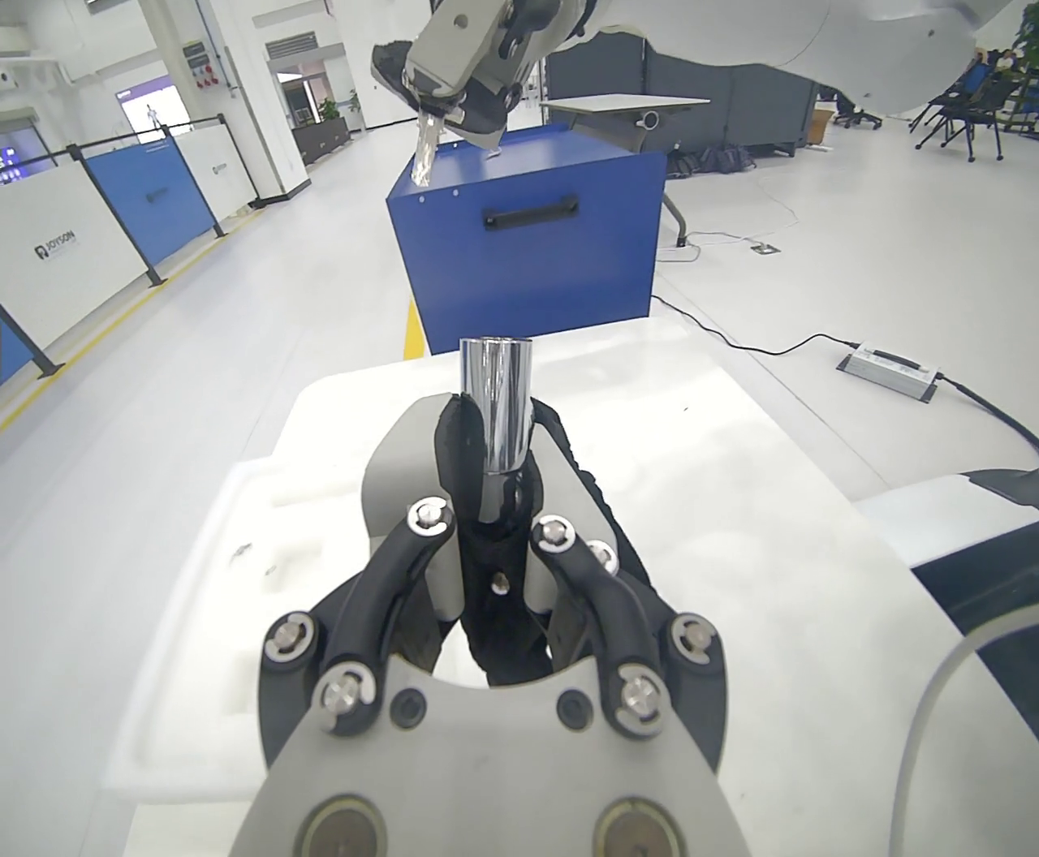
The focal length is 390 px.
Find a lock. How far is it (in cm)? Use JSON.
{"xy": [496, 405], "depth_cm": 11.0}
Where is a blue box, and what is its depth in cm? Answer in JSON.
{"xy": [527, 251], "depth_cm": 59.5}
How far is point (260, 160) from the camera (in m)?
4.879
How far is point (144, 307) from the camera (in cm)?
296.1
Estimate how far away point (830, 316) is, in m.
1.588
